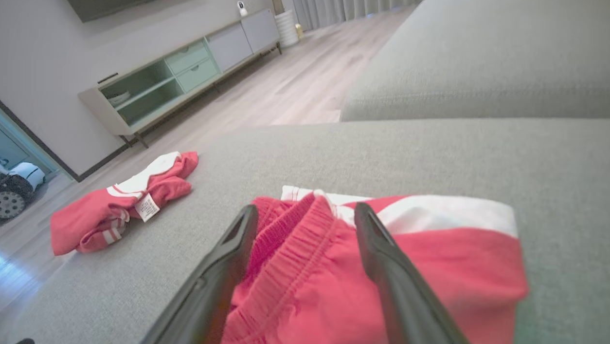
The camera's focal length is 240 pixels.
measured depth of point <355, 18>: 3.3 metres
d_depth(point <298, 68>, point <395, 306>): 2.1 metres
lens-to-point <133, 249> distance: 0.3 metres
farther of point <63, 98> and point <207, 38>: point <207, 38>
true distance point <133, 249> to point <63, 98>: 2.1 metres
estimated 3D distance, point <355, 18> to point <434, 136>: 3.7 metres
